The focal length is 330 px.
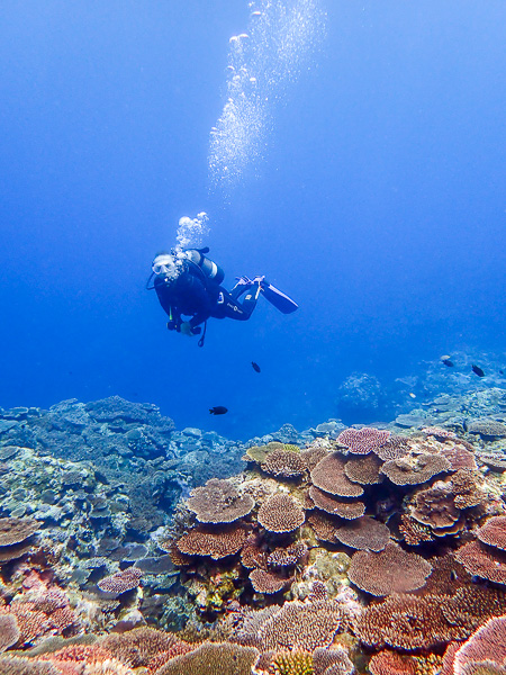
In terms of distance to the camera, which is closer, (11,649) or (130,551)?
(11,649)

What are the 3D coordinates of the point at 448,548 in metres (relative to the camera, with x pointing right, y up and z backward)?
(2.25, -2.43, -3.80)

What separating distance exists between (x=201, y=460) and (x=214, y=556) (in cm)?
1043

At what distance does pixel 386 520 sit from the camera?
14.5ft

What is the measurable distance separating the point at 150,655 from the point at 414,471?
12.1 ft

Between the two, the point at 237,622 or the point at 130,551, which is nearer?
the point at 237,622

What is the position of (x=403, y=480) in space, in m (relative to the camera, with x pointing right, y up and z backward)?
(1.94, -1.85, -4.24)

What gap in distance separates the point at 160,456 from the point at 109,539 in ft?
19.5

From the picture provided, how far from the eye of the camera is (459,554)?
3.39 meters

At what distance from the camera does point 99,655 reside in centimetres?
321

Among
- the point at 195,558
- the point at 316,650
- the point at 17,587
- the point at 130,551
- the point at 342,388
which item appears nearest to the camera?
the point at 316,650

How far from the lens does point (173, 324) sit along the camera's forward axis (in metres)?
9.92

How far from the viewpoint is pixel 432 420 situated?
11.8 metres

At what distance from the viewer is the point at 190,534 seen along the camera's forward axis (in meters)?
4.45

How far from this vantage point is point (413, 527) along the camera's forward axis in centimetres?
397

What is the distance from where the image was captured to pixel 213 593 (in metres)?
4.09

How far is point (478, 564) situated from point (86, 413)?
17834 millimetres

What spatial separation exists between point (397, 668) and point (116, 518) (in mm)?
8089

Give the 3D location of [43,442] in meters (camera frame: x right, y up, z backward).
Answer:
(-8.56, -4.29, -13.42)

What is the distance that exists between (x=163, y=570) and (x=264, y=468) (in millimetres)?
3097

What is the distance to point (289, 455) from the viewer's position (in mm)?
5402

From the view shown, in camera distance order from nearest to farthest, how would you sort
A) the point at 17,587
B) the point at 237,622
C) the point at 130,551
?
the point at 237,622 < the point at 17,587 < the point at 130,551
